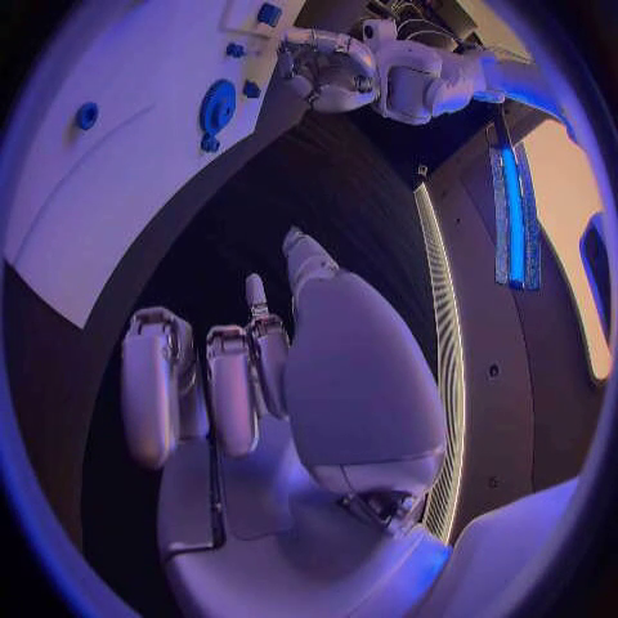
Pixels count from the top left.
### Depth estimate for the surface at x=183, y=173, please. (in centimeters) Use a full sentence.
Relative to the camera, the surface at x=183, y=173 sits at a depth of 16.9 centimetres.

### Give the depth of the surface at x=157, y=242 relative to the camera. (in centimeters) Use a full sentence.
The estimated depth of the surface at x=157, y=242 from the camera is 19.6 centimetres.

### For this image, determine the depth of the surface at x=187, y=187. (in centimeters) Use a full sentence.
The distance between the lens and the surface at x=187, y=187 is 20.5 centimetres.

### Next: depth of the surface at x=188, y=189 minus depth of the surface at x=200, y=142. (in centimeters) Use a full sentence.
The surface at x=188, y=189 is farther from the camera than the surface at x=200, y=142 by 4.8 centimetres.

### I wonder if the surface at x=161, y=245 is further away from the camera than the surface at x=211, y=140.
yep

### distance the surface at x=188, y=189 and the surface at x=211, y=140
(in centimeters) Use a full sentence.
Between the surface at x=188, y=189 and the surface at x=211, y=140, the distance is 7.8 centimetres.

